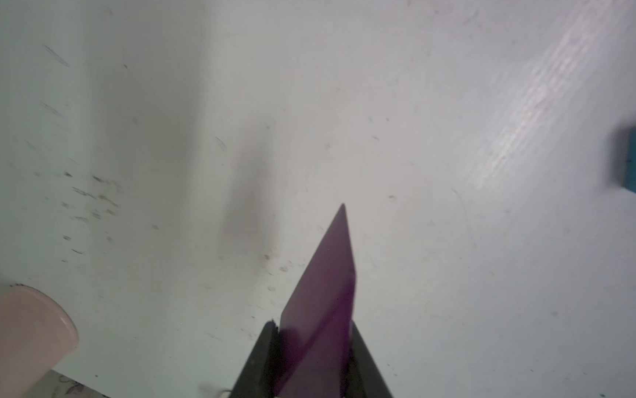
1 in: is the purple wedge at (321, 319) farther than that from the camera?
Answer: yes
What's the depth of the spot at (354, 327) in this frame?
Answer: about 3.5 in
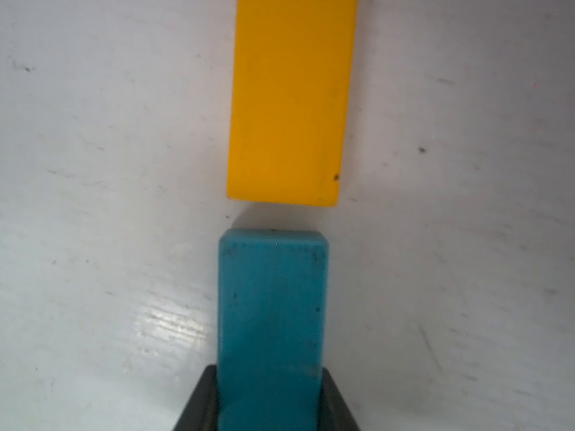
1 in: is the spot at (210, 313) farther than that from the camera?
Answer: yes
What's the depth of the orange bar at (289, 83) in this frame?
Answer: about 2.8 in
